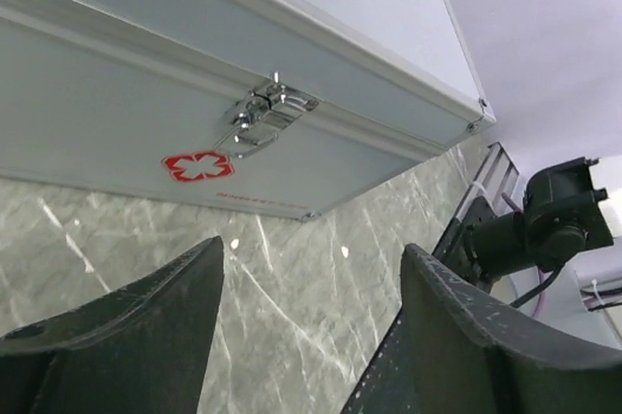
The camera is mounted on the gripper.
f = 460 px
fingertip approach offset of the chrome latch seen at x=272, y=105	7.2 centimeters
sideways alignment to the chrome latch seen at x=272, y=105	Left 1.9 centimeters
